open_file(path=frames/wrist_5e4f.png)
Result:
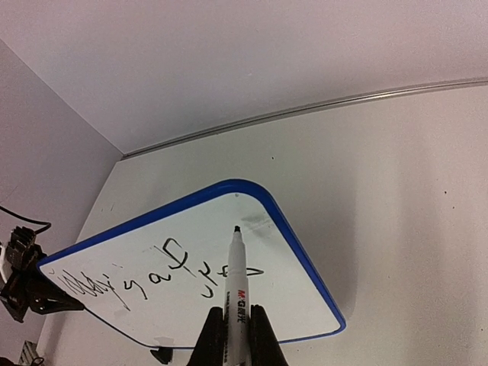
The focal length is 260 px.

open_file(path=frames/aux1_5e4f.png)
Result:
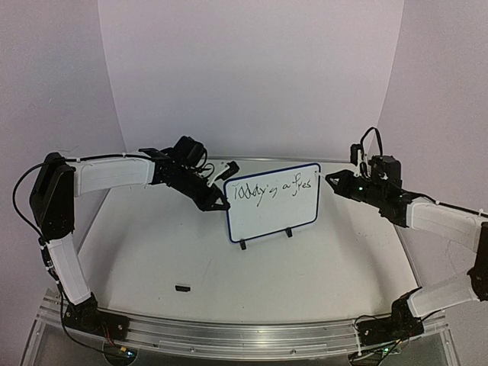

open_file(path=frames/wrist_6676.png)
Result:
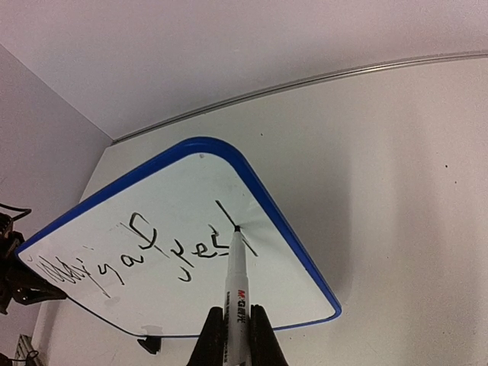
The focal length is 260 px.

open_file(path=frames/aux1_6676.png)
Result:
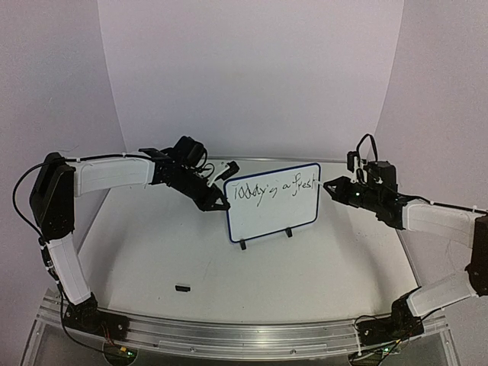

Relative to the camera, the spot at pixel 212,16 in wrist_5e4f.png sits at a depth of 15.9 inches.
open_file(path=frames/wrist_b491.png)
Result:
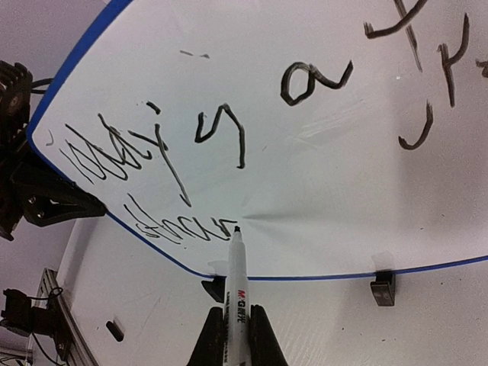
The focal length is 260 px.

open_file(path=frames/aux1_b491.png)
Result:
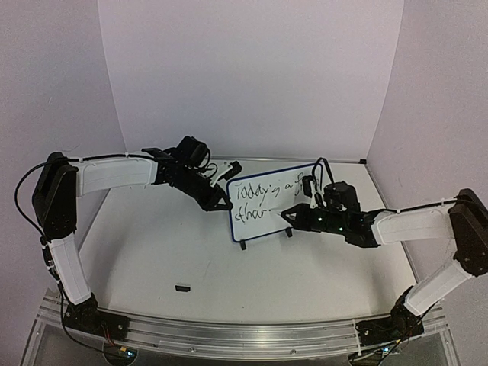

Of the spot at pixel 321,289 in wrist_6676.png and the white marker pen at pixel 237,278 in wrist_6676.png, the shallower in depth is the white marker pen at pixel 237,278 in wrist_6676.png.
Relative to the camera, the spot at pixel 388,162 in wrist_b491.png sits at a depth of 3.7 inches.
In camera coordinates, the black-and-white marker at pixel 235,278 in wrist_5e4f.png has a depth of 4.2 inches.
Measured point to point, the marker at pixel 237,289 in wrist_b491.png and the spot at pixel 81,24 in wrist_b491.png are 31.7 inches apart.
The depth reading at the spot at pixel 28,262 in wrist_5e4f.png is 9.5 inches.
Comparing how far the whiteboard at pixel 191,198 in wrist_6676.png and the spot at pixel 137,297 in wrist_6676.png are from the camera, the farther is the spot at pixel 137,297 in wrist_6676.png.
